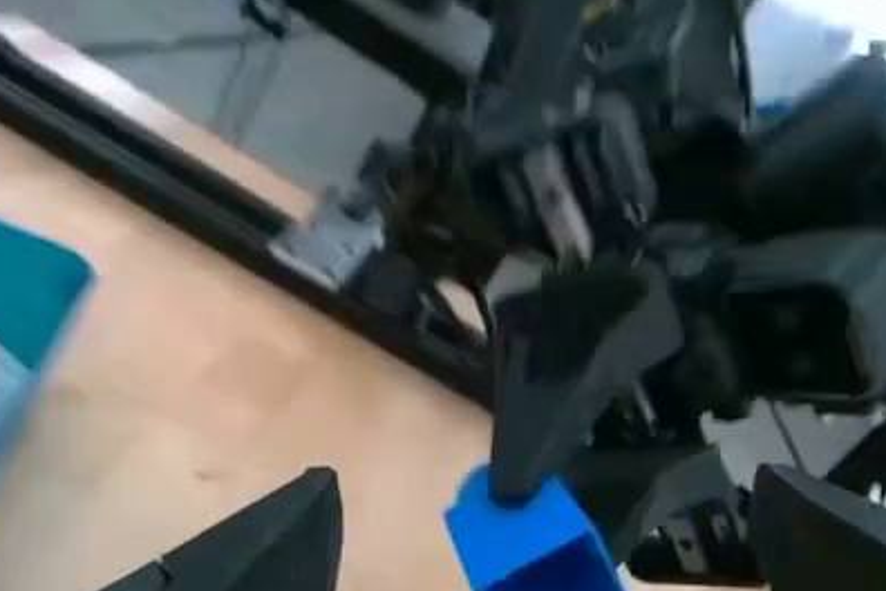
How far should the end effector advance along its axis to be level with the brick at column 535, row 585?
5 cm
In the wrist cam, what up/down offset separates the end effector's pointing axis from the brick at column 535, row 585?
down: 6 cm
